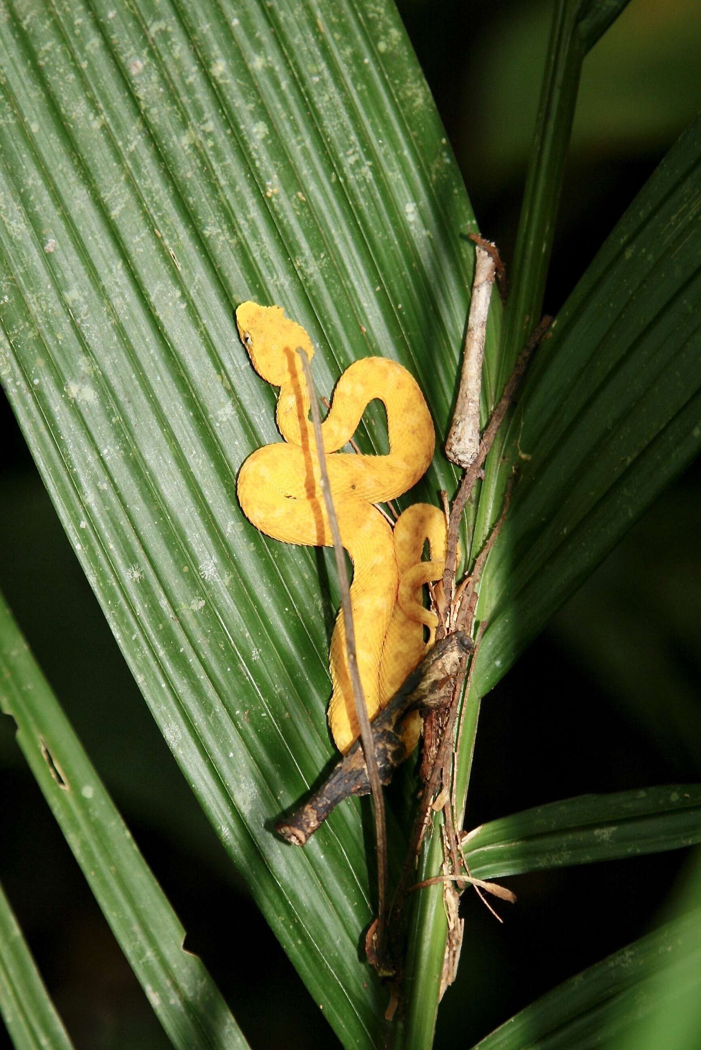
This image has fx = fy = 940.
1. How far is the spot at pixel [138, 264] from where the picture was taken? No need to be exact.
Roughly 347 mm from the viewpoint.
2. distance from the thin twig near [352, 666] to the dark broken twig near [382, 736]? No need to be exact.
64 mm or so.
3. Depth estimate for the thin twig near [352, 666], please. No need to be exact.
273 mm from the camera.
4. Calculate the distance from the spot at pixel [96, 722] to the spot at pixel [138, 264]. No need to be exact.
approx 245 mm
